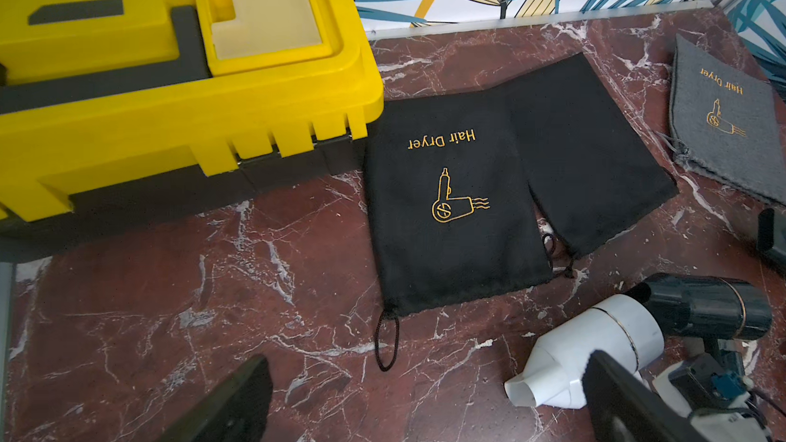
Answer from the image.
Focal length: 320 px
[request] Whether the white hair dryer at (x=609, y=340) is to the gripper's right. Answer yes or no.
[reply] Yes.
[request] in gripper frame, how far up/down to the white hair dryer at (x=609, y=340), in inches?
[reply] 6.8in down.
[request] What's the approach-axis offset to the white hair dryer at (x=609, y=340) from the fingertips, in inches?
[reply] About 5.7in.
